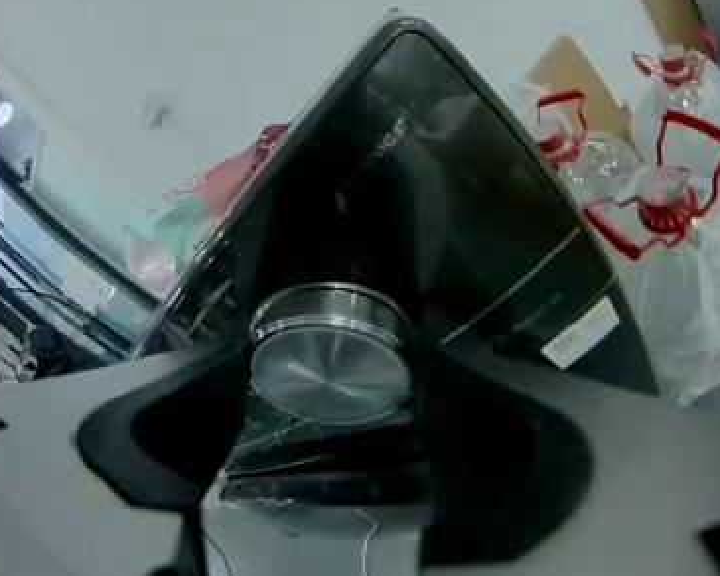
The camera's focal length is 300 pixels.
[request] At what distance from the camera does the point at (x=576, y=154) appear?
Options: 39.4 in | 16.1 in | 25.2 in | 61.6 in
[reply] 16.1 in
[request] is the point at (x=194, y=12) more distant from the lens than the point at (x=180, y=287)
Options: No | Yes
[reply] Yes
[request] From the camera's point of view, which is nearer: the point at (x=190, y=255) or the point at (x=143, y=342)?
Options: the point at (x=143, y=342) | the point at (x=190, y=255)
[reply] the point at (x=143, y=342)
